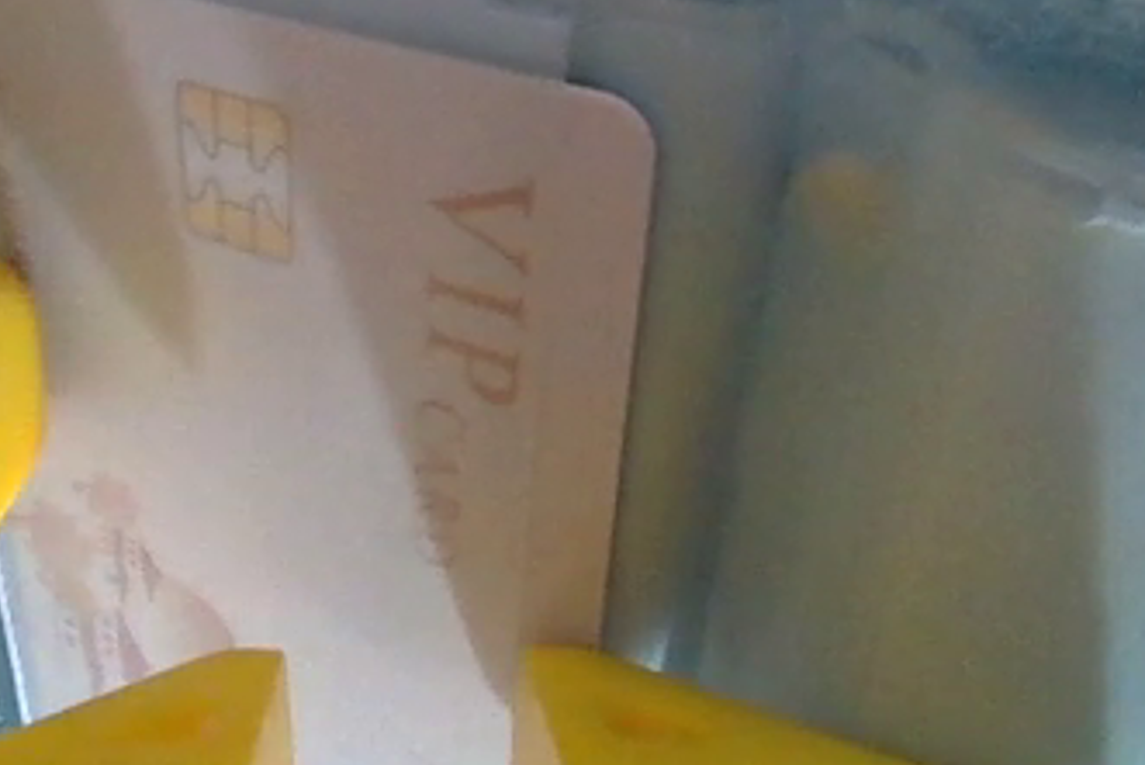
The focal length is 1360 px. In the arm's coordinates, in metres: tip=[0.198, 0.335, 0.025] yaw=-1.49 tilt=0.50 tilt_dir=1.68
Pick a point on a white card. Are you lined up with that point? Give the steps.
White card: pixel (337, 261)
Where the gripper would land: (441, 658)
Offset right in the picture ≈ -0.008 m
Offset up in the picture ≈ 0.030 m
Picture right, in the arm's axes = (cos(yaw), sin(yaw)) = (cos(-1.49), sin(-1.49)) = (0.081, -0.997)
Picture up, in the arm's axes = (-sin(yaw), cos(yaw)) = (0.997, 0.081)
Move = offset right × picture right + offset up × picture up = -0.008 × (0.081, -0.997) + 0.030 × (0.997, 0.081) = (0.029, 0.010) m
New position = tip + move = (0.198, 0.335) + (0.029, 0.010) = (0.227, 0.345) m
Length of the move = √(0.029² + 0.010²) = 0.031 m
Lined up (within 0.02 m)? 0.031 ≥ 0.02, so no
